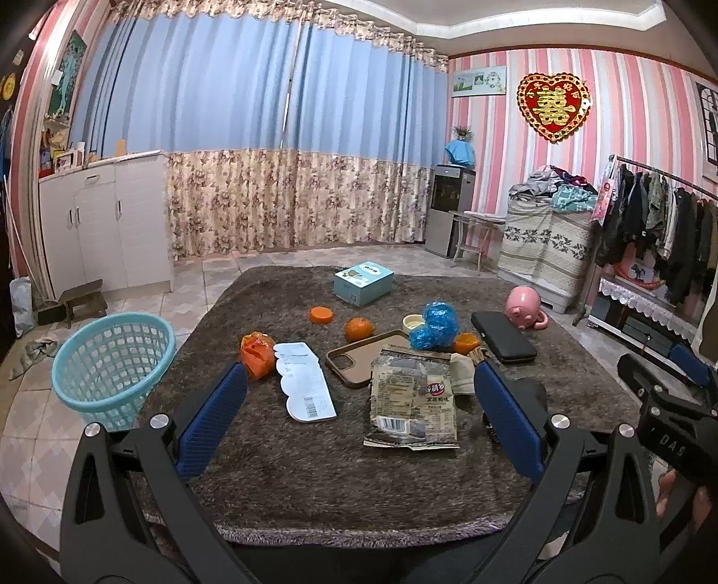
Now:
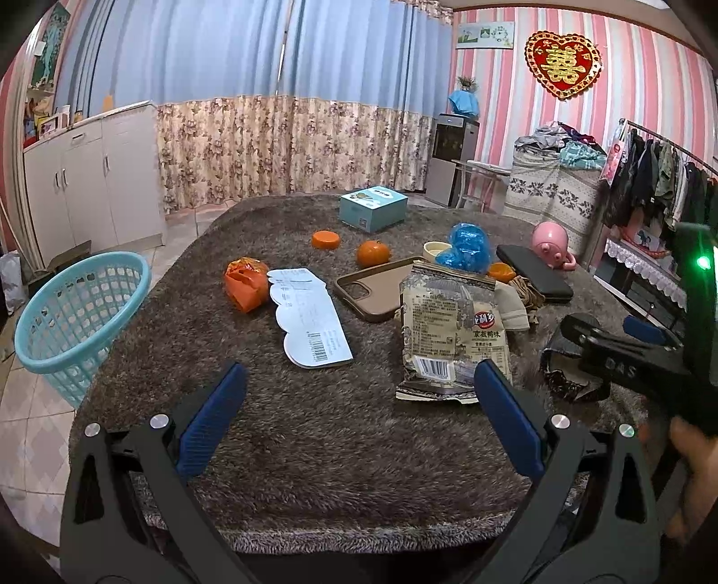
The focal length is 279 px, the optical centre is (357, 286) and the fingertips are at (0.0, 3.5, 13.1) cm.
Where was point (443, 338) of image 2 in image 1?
[402, 403]
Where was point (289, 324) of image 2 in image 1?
[290, 390]
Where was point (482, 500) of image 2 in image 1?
[421, 516]
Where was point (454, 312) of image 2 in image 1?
[411, 384]
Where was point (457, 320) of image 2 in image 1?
[413, 389]
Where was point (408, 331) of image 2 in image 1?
[374, 399]
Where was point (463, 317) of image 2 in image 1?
[418, 387]
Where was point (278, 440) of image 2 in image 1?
[281, 469]
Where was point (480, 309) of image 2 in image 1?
[433, 381]
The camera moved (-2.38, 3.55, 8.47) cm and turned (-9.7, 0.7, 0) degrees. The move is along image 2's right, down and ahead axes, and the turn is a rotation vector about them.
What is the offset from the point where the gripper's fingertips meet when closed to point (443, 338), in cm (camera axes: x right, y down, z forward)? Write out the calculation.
Same point in image 1: (402, 403)
Lens distortion: small
With the camera's turn undone = (402, 403) rotated by (9.7, -0.7, 0) degrees = (396, 351)
Disparity in x = 396 − 443 = -47 px
Pixels from centre = 396 − 357 = 39 px
Depth = (focal length × move right − pixels from centre × move ahead) / disparity = (279 × (-2.38) − 39 × 8.47) / (-47) = (-664.02 − 330.33) / (-47) = -994.35 / (-47) = 21.2 cm
Right of the camera ≈ 6.8 cm
Down from the camera ≈ 4.1 cm
From the fingertips = (right, down, depth) − fingertips = (6.8, 4.1, 21.2) − (0.0, 3.5, 13.1) = (6.8, 0.6, 8.1) cm
Between the fingers? no
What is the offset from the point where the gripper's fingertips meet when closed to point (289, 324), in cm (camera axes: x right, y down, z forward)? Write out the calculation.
Same point in image 1: (290, 390)
Lens distortion: too large to triangulate
Depth by eye ≈ 22.3 cm
Right of the camera ≈ -5.6 cm
Down from the camera ≈ 3.1 cm
From the fingertips = (right, down, depth) − fingertips = (-5.6, 3.1, 22.3) − (0.0, 3.5, 13.1) = (-5.6, -0.4, 9.2) cm
Between the fingers? no
